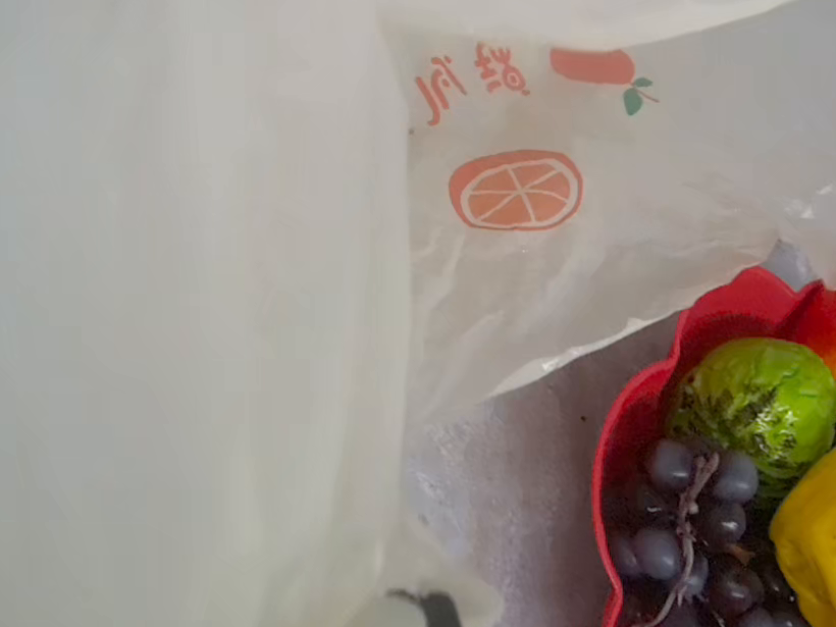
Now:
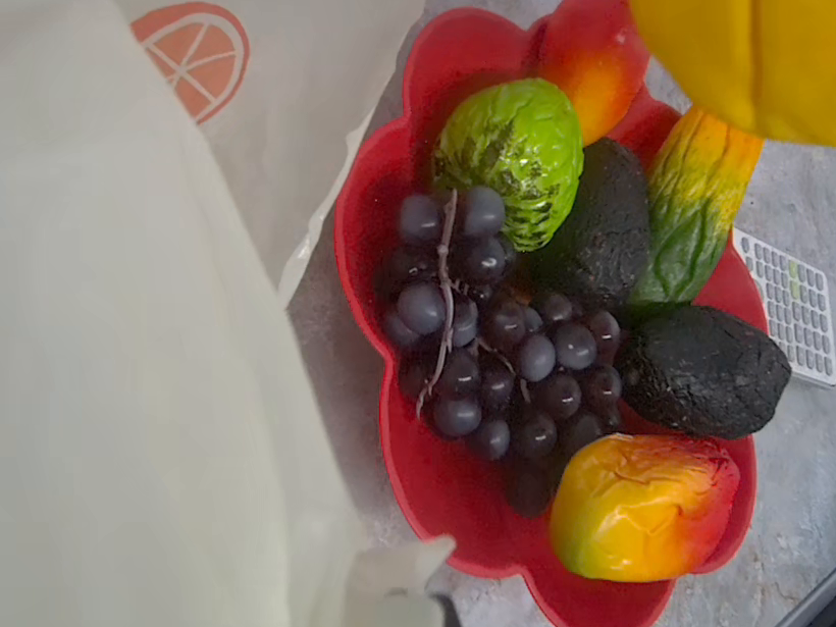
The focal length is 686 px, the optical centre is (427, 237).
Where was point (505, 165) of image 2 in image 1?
[760, 429]
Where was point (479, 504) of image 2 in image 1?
out of view
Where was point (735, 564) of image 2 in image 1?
out of view
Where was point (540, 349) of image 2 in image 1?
[762, 625]
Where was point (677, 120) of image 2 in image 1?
out of view
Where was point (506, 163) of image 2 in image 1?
[761, 427]
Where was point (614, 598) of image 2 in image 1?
out of view
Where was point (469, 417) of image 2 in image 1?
out of view
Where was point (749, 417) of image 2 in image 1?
out of view
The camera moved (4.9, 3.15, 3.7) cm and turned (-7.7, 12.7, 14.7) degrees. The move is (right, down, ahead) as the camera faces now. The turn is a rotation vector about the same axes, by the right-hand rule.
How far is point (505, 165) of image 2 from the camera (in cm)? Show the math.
In image 1: (760, 429)
Lens distortion: small, but non-square pixels can throw off triangulation
Depth ≈ 27.0 cm
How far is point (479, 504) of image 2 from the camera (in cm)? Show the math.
In image 1: out of view, so can't triangulate
Depth ≈ 27.2 cm
